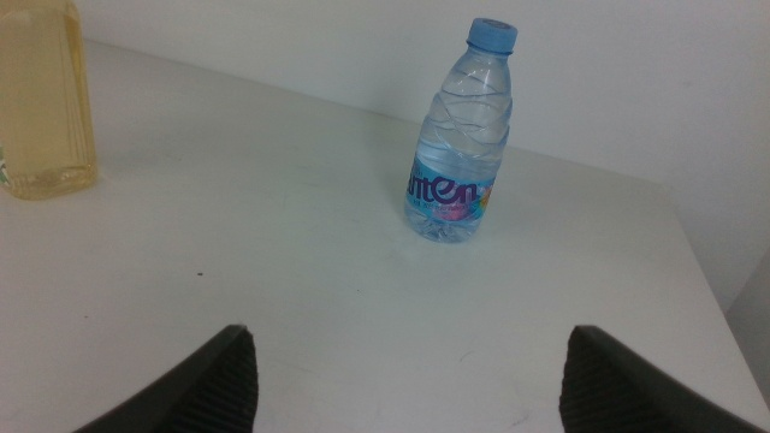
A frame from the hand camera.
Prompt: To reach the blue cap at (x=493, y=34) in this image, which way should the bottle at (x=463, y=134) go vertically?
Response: Up.

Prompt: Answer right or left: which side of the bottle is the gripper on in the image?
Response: Left.

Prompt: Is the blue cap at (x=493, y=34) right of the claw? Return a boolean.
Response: True

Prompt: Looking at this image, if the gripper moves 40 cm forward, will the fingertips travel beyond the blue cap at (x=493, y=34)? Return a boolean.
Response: True

